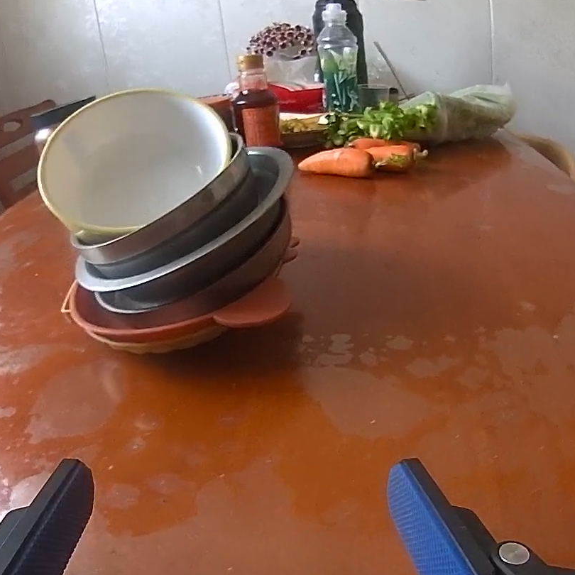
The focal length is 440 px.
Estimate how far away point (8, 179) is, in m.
1.081
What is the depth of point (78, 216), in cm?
22.4
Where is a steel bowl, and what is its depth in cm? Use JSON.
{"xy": [159, 243], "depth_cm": 20.7}
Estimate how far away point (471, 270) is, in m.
0.287
